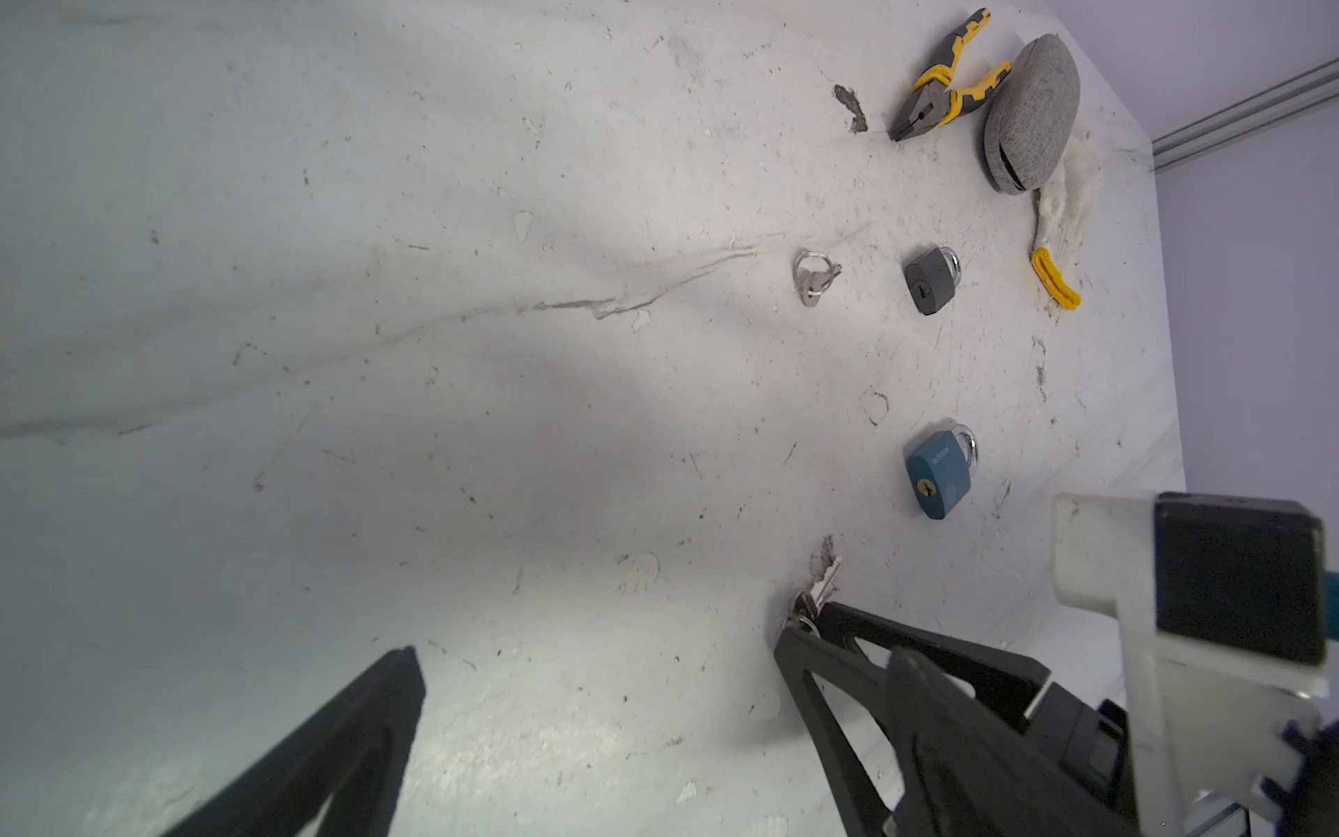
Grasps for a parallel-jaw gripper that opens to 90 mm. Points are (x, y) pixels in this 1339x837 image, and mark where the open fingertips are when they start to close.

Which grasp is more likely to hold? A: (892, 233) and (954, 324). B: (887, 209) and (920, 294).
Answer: A

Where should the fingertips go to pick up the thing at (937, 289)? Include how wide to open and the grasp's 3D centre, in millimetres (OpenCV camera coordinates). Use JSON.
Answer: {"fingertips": [[906, 243], [941, 322]], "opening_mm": 53, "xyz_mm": [168, -76, 297]}

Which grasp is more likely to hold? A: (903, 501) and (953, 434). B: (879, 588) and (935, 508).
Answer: A

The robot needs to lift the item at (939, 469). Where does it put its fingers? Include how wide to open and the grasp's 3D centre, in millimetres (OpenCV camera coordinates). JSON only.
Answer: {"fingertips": [[911, 423], [951, 518]], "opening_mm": 61, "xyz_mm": [162, 33, 278]}

